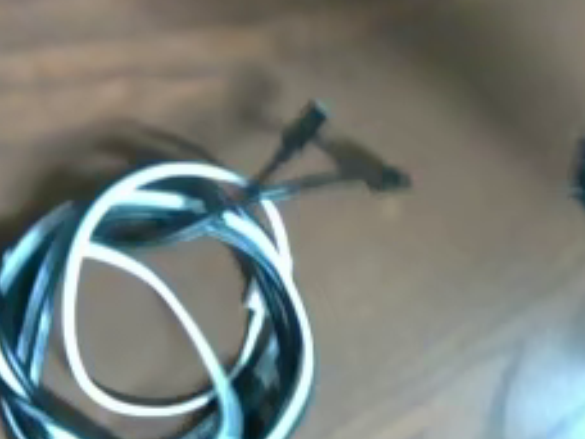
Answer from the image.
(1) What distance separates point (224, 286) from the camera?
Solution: approx. 13.0 inches
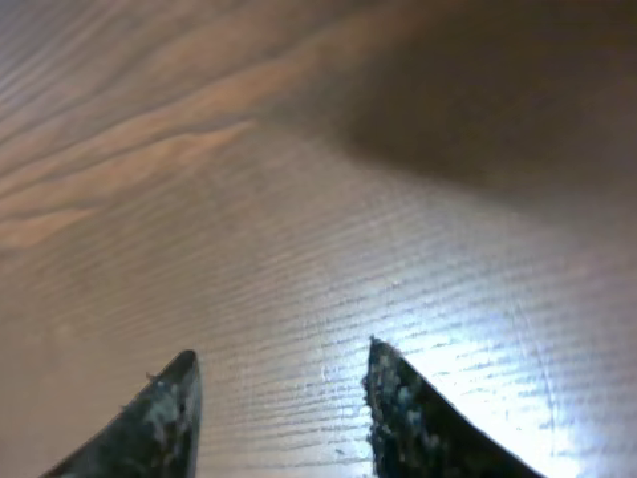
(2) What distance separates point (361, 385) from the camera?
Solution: approx. 7.1 inches
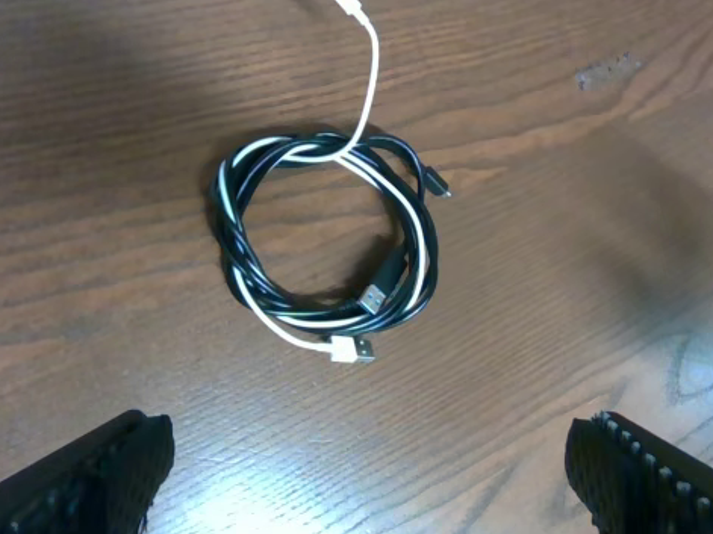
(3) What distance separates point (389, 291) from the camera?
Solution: approx. 11.1 inches
